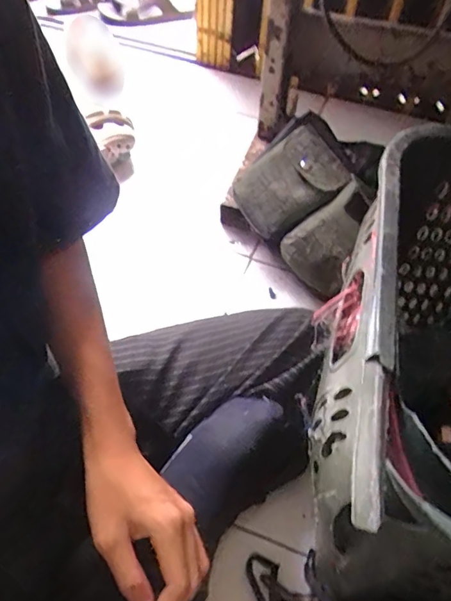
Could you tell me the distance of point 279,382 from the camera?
0.513 m

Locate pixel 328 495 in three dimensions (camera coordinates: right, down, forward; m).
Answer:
(0.064, 0.121, 0.288)

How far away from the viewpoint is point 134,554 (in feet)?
1.079

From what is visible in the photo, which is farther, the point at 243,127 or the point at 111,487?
the point at 243,127

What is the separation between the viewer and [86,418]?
380 millimetres

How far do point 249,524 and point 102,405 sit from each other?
0.893ft

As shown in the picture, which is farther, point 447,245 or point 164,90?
point 164,90

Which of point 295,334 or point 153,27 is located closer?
point 295,334

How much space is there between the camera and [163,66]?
3.829ft

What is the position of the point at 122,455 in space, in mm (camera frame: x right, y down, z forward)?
(-80, 121, 362)

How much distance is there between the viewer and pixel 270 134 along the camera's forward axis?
0.866 m

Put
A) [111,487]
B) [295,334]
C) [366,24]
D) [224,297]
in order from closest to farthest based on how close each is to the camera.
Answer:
1. [111,487]
2. [295,334]
3. [366,24]
4. [224,297]

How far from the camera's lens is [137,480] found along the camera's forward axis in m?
0.350

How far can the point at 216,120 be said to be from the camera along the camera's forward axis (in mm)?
1090

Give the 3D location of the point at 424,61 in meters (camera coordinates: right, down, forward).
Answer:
(0.309, -0.370, 0.723)

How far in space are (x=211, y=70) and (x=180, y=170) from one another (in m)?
0.242

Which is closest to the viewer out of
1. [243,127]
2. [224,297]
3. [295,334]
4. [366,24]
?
[295,334]

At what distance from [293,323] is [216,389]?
12.4 cm

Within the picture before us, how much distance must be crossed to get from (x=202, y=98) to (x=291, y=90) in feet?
0.824

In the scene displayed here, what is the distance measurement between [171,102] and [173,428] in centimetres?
92.4

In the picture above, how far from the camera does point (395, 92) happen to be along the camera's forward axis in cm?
87.7

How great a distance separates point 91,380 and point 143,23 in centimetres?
111.8

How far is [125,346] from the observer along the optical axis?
521mm
